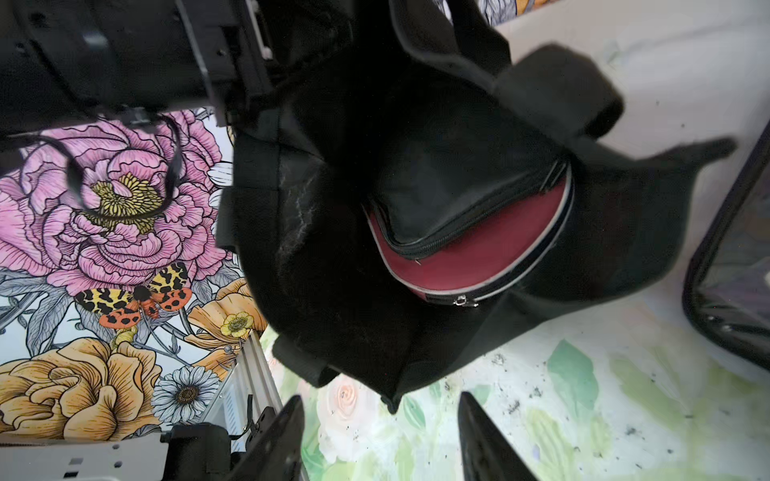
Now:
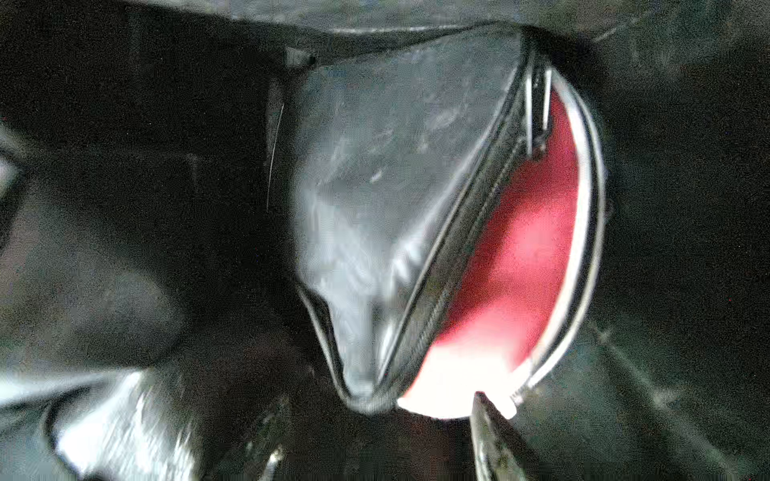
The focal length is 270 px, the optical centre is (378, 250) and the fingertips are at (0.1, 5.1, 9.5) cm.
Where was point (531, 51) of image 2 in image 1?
[563, 155]
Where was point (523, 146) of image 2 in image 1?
[540, 185]
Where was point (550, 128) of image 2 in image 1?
[553, 186]
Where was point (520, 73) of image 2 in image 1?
[555, 158]
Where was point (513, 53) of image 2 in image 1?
[556, 151]
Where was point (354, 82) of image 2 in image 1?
[479, 115]
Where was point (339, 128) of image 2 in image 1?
[456, 123]
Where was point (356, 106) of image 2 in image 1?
[473, 120]
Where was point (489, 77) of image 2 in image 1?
[542, 152]
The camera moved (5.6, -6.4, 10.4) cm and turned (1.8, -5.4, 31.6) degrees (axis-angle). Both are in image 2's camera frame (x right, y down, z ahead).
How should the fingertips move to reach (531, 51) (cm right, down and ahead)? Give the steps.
In image 1: (563, 155)
Lens distortion: small, but non-square pixels can throw off triangulation
Estimated depth ≈ 9.1 cm
Right of the camera ≈ 5.2 cm
Down from the camera ≈ -6.3 cm
Offset = (right, down, depth) - fingertips = (5.2, -6.3, 9.1) - (0.1, 5.1, 9.5) = (5.1, -11.4, -0.4) cm
Between the fingers? no
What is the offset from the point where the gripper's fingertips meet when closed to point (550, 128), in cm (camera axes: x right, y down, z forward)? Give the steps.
In image 1: (553, 186)
Lens distortion: small, but non-square pixels can throw off triangulation
Estimated depth ≈ 9.6 cm
Right of the camera ≈ 6.1 cm
Down from the camera ≈ -4.1 cm
Offset = (right, down, depth) - fingertips = (6.1, -4.1, 9.6) - (0.1, 5.1, 9.5) = (6.0, -9.2, 0.1) cm
Between the fingers? no
